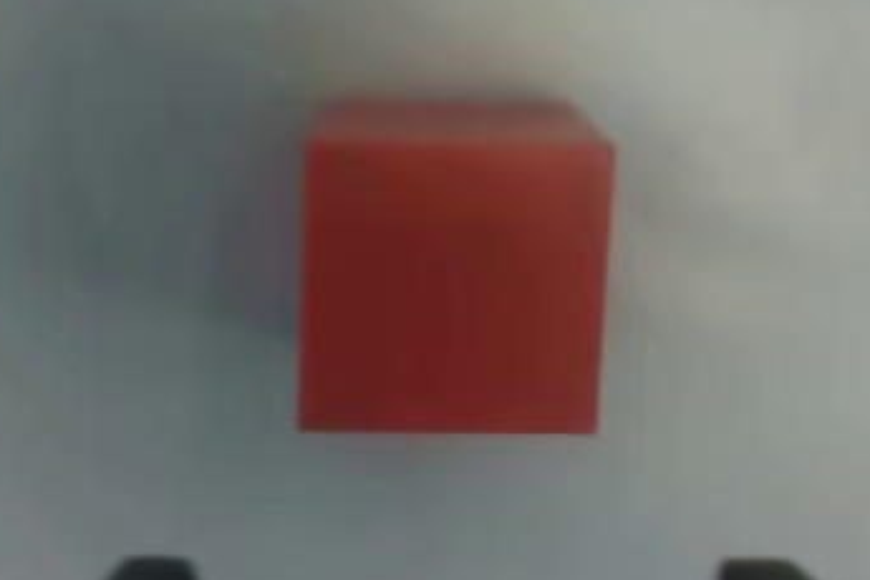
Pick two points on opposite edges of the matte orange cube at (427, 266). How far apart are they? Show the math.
Real span ≈ 4.0 cm
Opposite edges: (303, 264), (605, 271)
Span in the image = √((605 − 303)² + (271 − 264)²) = 302 px
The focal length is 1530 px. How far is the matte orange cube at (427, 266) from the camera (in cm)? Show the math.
Depth = focal length × real span / span in the image = 1530 × 4.0 / 302 = 20.3 cm
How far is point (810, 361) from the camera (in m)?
0.251
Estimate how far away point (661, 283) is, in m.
0.248
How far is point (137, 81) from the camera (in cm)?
24.4
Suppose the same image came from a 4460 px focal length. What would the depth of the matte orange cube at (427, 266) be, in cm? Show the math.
Depth = focal length × real span / span in the image = 4460 × 4.0 / 302 = 59.1 cm
